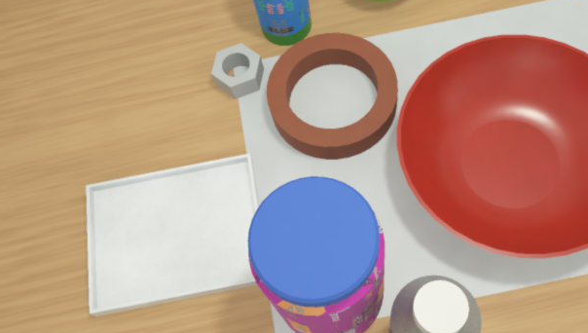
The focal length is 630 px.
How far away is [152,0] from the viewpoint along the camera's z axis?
0.606 metres

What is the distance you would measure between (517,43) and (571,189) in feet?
0.400

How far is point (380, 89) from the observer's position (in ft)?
1.669

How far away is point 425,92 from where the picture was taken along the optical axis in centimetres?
48.9

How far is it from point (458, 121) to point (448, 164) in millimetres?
38

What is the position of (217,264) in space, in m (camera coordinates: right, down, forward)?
(-0.059, 0.076, 0.487)

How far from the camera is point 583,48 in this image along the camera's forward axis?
528 millimetres

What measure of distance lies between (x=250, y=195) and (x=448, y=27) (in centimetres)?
23.1

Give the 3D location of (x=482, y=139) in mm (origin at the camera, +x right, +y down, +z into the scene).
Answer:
(153, -22, 501)

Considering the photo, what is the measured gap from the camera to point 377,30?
562mm

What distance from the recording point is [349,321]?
0.386 m

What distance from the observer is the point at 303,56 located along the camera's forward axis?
0.531 metres

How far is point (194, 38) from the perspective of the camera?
0.582 meters

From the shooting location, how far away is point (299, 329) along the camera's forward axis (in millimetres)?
413

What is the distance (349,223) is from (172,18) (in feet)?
1.090

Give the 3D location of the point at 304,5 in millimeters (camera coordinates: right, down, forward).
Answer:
(9, -136, 534)
